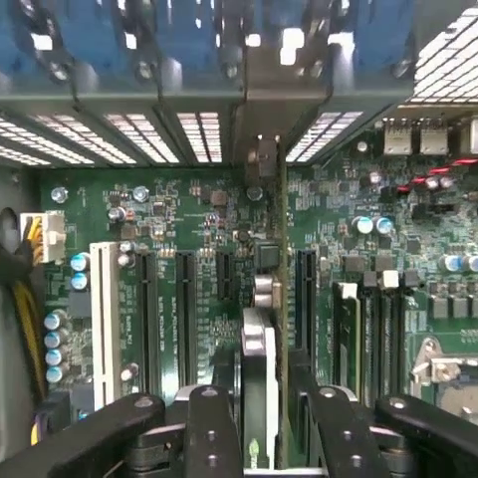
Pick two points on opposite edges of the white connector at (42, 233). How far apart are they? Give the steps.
Actual size ~ 2.3 cm
Edge pixels: (41, 212), (44, 262)
Size in the image = sqrt((44 - 41)**2 + (262 - 212)**2) = 50 px
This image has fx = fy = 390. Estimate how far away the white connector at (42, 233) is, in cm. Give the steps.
Depth = focal length * actual size / size in the image = 390 * 2.3 / 50 = 17.9 cm
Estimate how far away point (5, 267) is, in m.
0.143
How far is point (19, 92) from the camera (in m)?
0.093
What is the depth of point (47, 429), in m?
0.181
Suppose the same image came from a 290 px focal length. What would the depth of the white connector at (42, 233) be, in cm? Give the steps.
Depth = focal length * actual size / size in the image = 290 * 2.3 / 50 = 13.3 cm
